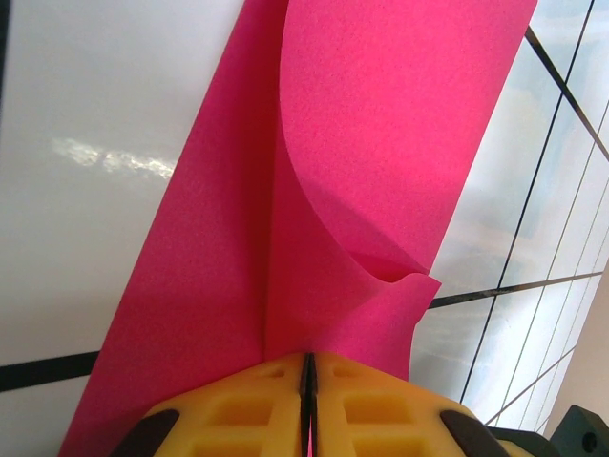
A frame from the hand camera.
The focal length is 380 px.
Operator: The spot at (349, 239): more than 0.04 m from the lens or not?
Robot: Yes.
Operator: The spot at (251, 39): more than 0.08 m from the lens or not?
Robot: No.
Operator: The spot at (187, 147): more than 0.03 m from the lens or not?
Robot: Yes.
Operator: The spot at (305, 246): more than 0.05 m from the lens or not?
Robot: Yes.
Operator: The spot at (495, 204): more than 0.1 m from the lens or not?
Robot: Yes.
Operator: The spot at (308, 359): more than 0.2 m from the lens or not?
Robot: No.
